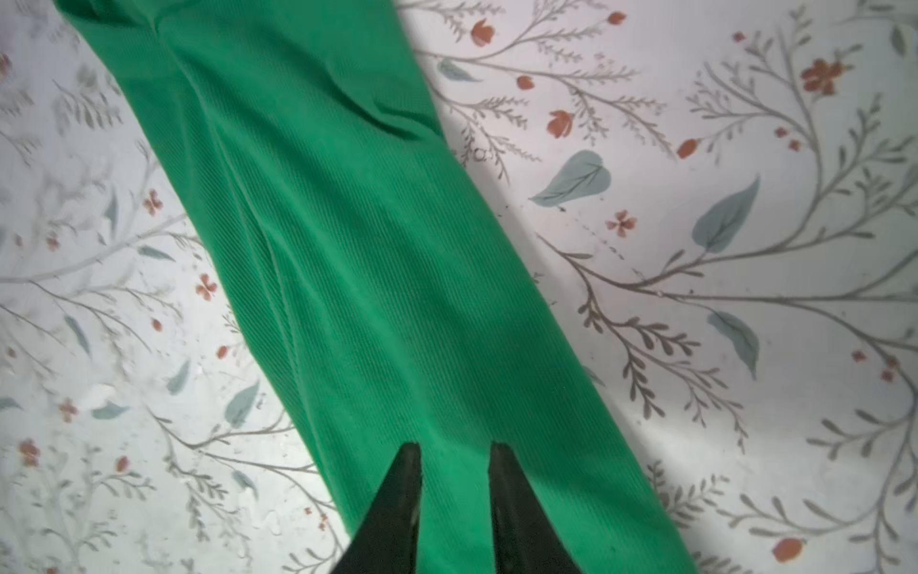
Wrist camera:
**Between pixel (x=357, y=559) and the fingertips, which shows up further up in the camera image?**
In the camera image, the fingertips appear further up.

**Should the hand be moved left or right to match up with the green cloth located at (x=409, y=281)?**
I'd say left.

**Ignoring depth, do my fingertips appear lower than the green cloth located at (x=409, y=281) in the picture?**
Yes.

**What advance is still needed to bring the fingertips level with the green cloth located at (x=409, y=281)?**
It's 64 millimeters.

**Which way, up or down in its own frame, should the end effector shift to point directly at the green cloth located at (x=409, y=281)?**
It's up.

